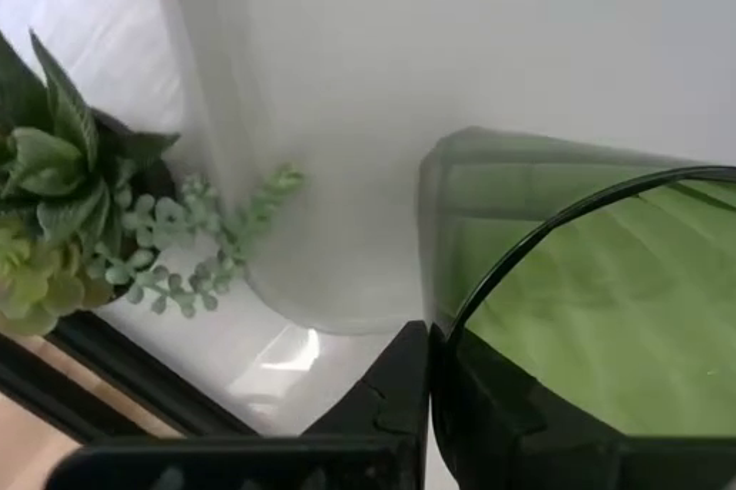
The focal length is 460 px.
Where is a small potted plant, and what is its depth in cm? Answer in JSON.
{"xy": [60, 215], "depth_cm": 16.9}
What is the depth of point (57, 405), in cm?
29.0
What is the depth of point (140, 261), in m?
0.202
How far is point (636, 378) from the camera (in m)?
0.132
